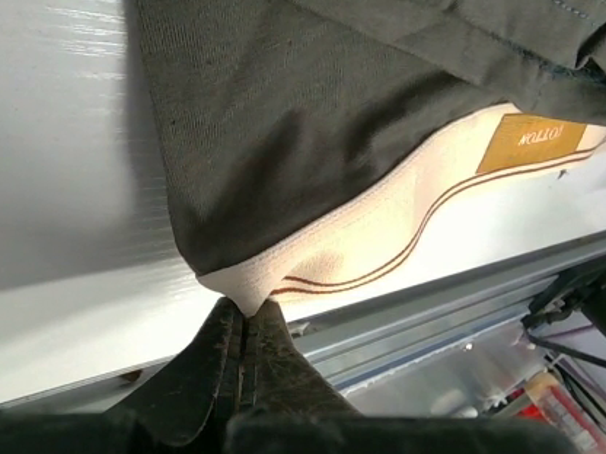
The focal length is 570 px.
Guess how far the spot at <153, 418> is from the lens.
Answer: 71mm
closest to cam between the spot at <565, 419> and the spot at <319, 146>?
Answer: the spot at <319, 146>
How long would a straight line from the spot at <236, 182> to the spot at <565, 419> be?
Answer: 1054mm
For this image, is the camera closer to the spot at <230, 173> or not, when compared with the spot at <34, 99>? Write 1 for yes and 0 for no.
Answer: 0
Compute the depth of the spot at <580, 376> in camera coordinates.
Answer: 830mm
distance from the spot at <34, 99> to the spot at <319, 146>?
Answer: 73mm
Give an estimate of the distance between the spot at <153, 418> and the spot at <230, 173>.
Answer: 72mm
